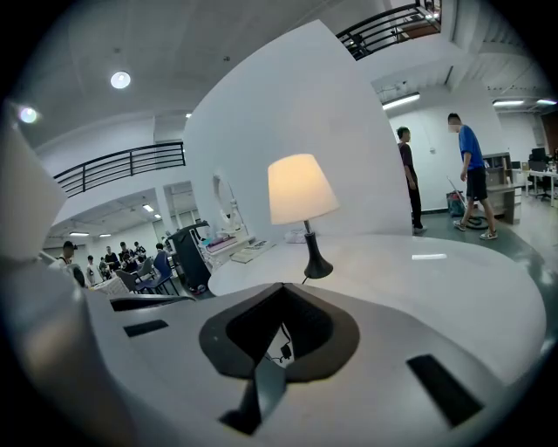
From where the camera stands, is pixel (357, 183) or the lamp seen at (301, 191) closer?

the lamp seen at (301, 191)

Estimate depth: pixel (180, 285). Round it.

about 221 centimeters

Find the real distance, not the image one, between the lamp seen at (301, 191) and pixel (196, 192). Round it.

about 311 centimeters

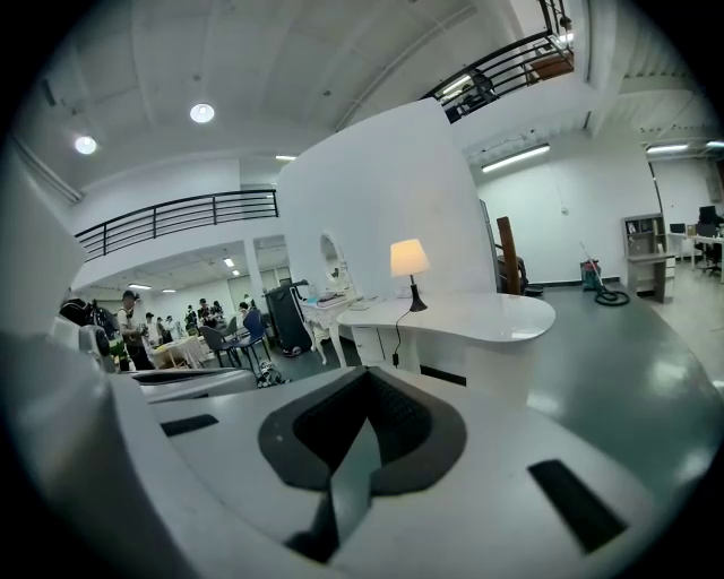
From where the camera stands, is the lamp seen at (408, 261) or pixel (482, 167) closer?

the lamp seen at (408, 261)

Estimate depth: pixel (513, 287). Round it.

about 177 centimeters

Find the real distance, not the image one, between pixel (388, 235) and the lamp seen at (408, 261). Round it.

about 63 centimeters

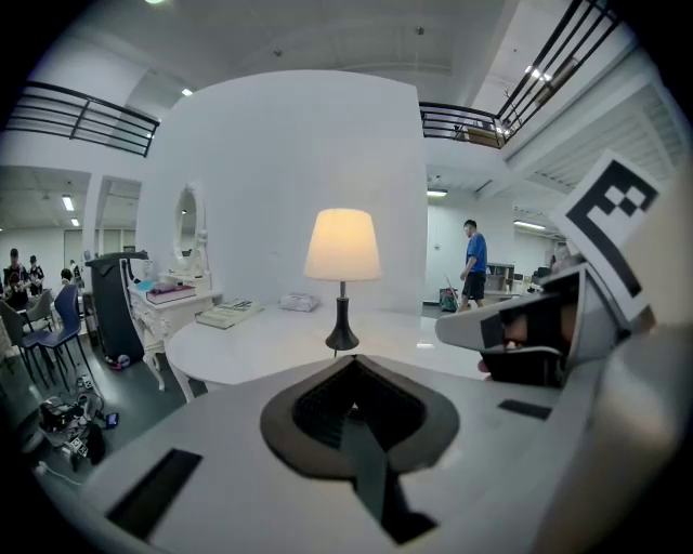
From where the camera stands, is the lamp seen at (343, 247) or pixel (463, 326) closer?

pixel (463, 326)

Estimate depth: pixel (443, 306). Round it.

about 297 centimeters

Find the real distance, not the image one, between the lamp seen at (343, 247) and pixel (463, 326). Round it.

about 29 centimeters

